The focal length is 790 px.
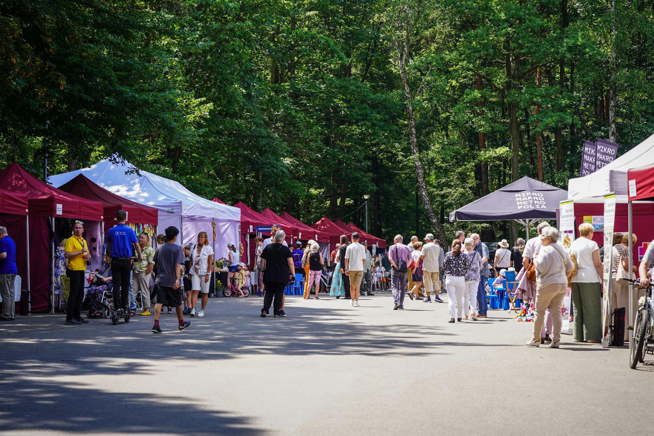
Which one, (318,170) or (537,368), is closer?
(537,368)

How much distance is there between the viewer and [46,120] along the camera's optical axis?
18.7 m

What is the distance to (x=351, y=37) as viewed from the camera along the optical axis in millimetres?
48300

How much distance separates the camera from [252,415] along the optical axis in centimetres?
669

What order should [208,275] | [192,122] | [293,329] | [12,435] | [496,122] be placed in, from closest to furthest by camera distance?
[12,435], [293,329], [208,275], [192,122], [496,122]

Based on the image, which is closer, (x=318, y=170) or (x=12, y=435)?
(x=12, y=435)

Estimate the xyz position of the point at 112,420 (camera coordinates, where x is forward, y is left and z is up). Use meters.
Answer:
(6.38, 1.73, -1.63)

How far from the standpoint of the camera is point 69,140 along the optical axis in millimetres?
18853

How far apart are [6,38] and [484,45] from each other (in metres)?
30.2

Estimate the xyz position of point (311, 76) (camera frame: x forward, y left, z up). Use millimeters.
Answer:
(47288, 940, 8488)

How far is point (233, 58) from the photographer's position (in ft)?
107

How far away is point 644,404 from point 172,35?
68.8 feet

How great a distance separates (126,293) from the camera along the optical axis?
15.9 meters

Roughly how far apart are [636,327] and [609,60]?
31.1m

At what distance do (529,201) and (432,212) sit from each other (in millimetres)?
22080

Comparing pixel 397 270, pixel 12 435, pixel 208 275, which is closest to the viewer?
pixel 12 435

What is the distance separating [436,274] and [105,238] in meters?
10.2

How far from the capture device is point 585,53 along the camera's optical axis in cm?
3839

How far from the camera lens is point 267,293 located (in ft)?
56.8

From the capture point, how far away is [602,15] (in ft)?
129

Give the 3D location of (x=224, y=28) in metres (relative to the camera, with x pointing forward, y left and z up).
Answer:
(31.79, 4.11, 7.65)

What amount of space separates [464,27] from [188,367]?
36478 mm

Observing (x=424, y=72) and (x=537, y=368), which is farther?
(x=424, y=72)
